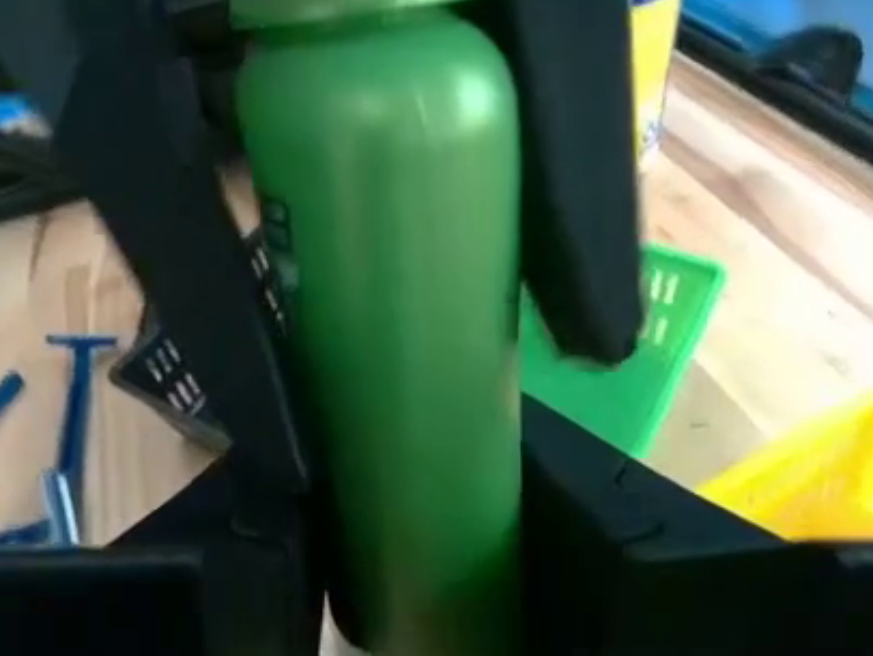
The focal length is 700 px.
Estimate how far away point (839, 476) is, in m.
0.27
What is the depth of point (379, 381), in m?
0.07
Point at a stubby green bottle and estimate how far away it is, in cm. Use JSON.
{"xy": [379, 117], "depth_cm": 6.0}
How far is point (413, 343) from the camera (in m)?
0.07
